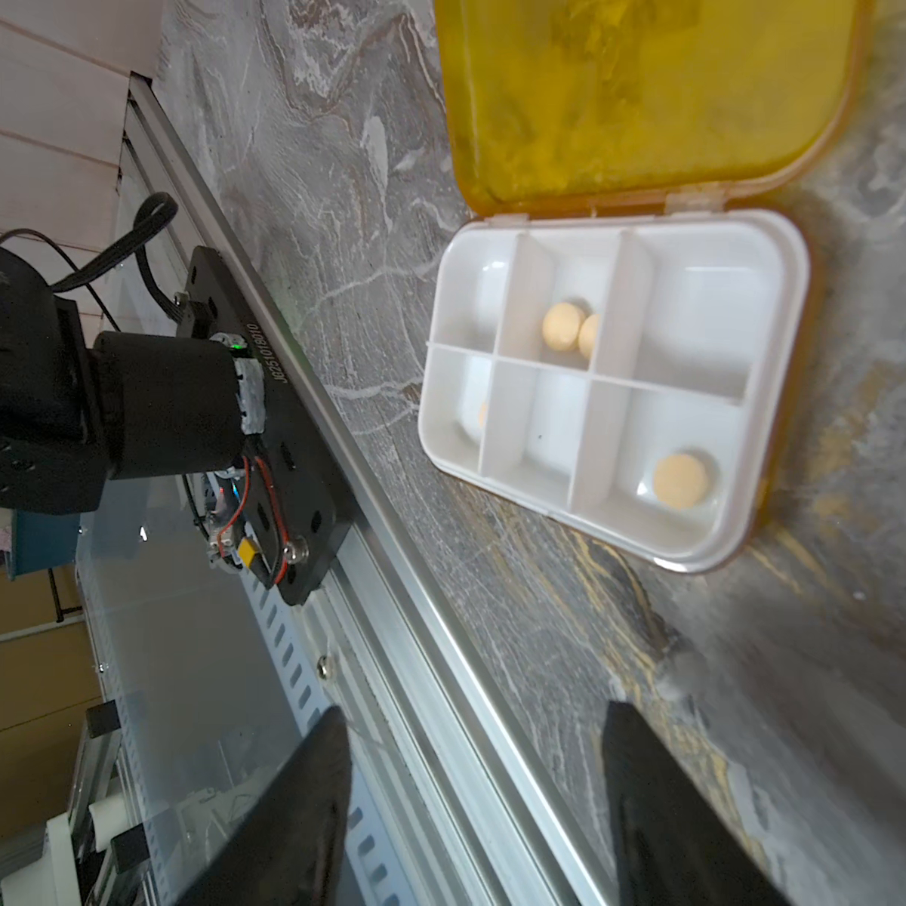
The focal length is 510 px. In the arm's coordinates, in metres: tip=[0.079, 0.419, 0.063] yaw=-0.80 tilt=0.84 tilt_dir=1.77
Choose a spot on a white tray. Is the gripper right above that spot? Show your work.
White tray: pixel (695, 285)
Going straight down, the gripper lands at: (617, 650)
Offset right in the picture: about 0.023 m
Offset up in the picture: about 0.081 m
Picture right, in the arm's axes = (cos(yaw), sin(yaw)) = (cos(-0.80), sin(-0.80)) = (0.697, -0.717)
Picture up, in the arm's axes = (-sin(yaw), cos(yaw)) = (0.717, 0.697)
Move = offset right * picture right + offset up * picture up = 0.023 * (0.697, -0.717) + 0.081 * (0.717, 0.697) = (0.074, 0.040) m
Goal = tip + move = (0.079, 0.419) + (0.074, 0.040) = (0.153, 0.459) m
Length of the move = sqrt(0.074^2 + 0.040^2) = 0.084 m
Lined up (within 0.02 m)? 0.084 >= 0.02, so no
